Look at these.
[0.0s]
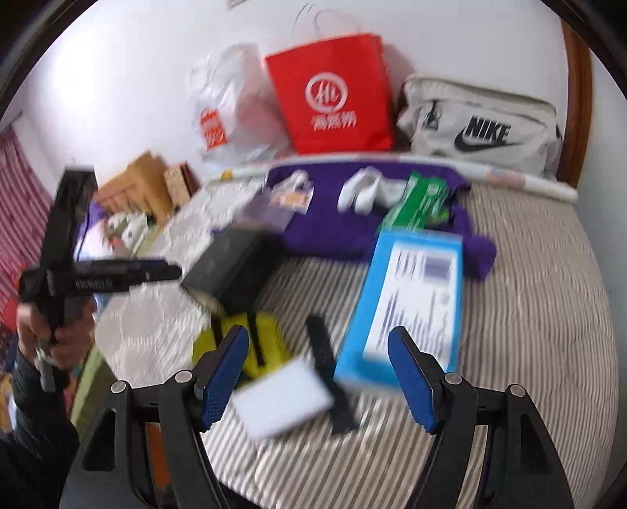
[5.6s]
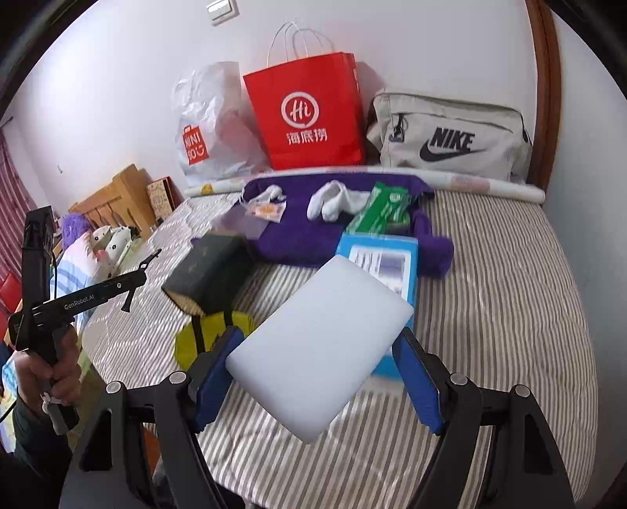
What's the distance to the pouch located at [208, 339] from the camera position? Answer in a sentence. The camera is 0.256m from the pouch located at [208, 339].
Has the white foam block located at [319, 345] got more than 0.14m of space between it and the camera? No
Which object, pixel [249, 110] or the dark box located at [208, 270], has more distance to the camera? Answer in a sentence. I think pixel [249, 110].
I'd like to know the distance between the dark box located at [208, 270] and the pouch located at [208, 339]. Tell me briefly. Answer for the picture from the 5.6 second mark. 0.084m
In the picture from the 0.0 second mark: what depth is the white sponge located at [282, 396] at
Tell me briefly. About 0.182m from the camera.
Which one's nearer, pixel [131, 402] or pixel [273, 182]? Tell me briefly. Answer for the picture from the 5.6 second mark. pixel [131, 402]
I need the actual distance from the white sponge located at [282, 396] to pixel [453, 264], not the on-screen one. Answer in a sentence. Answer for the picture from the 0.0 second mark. That's roughly 0.191m.
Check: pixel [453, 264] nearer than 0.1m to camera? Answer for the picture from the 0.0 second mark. No
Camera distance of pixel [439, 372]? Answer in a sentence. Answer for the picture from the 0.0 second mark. It's 0.075m away.
